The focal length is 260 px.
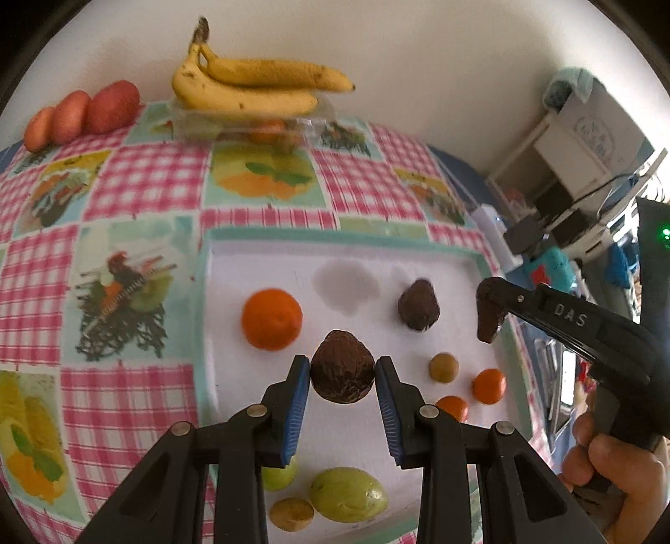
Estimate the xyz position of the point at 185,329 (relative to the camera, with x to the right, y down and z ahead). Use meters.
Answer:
(-0.105, 0.024, 0.153)

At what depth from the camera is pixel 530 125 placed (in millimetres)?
405

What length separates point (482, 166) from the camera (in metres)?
0.53

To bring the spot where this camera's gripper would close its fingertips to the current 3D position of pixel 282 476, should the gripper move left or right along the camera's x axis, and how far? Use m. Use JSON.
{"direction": "left", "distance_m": 0.030}

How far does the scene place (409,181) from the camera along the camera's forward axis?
34.2 centimetres

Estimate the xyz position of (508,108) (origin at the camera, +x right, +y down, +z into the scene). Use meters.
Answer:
(0.377, -0.416, 0.364)

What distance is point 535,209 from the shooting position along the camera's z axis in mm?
494

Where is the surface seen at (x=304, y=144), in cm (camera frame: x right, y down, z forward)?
(-4.4, -19.0, 28.4)

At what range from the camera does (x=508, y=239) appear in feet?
1.10

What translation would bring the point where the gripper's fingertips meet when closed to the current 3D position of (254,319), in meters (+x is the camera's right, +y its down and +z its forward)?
(-0.049, -0.020, 0.013)

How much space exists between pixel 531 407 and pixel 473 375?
14.7 centimetres

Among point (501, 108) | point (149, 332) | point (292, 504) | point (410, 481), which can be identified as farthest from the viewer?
point (501, 108)

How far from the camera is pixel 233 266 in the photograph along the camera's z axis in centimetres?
18.2

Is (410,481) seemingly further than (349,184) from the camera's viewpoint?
No

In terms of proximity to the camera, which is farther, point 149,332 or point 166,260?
point 166,260

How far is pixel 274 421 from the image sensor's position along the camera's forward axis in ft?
0.23

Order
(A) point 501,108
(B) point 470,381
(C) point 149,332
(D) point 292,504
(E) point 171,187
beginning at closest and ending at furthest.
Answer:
(D) point 292,504
(C) point 149,332
(E) point 171,187
(B) point 470,381
(A) point 501,108

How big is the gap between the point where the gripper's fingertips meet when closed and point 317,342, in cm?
5.5

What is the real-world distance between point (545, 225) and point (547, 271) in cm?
10.5

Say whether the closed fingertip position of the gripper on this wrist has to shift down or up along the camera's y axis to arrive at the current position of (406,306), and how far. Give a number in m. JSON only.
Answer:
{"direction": "up", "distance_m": 0.025}

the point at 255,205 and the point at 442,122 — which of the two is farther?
the point at 442,122

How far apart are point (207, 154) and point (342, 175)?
15.6 cm

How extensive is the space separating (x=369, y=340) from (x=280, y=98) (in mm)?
258

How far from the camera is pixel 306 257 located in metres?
0.21

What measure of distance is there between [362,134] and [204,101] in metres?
0.26

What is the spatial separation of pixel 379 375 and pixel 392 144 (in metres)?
0.40

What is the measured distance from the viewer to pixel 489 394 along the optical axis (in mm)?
199
